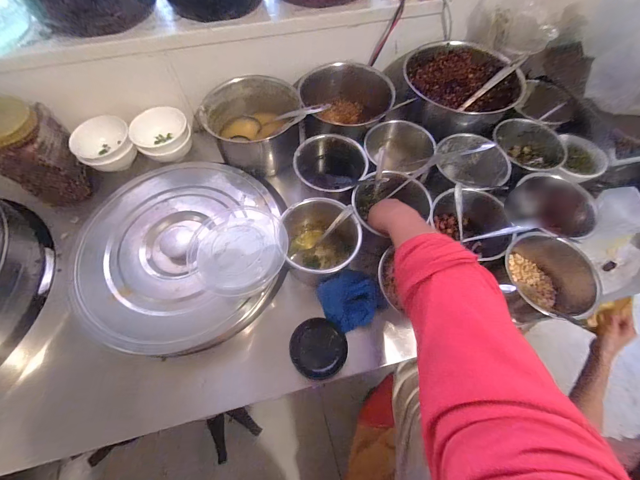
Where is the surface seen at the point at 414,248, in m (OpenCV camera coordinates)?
(0.111, 0.010, 0.345)

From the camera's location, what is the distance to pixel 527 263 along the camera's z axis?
0.529 metres

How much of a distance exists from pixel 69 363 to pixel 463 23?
1013mm

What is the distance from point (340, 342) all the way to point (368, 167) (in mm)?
308

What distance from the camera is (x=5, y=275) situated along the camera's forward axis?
1.547ft

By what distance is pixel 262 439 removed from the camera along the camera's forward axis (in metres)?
1.062

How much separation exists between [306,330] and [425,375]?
0.234 meters

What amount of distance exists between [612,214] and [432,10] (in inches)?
20.36

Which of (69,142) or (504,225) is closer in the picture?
(504,225)

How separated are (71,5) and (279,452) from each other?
4.274ft

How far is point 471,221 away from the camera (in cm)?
55.6

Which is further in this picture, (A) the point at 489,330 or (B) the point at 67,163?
(B) the point at 67,163

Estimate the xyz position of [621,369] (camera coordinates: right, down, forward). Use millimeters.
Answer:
(1260, 543, 1230)

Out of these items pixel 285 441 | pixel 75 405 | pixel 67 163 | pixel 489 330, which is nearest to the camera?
pixel 489 330

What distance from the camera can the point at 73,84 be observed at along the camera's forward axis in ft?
2.166

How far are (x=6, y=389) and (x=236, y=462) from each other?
824 mm

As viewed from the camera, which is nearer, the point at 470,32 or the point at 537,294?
the point at 537,294

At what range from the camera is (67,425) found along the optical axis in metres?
0.487

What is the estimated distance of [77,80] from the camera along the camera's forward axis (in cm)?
66.1

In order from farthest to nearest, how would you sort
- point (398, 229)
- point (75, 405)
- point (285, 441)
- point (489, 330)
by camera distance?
point (285, 441) > point (75, 405) > point (398, 229) > point (489, 330)

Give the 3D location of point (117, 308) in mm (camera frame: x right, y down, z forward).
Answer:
(-328, 112, 477)

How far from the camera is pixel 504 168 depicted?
536 mm

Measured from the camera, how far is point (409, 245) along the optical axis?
0.356 metres
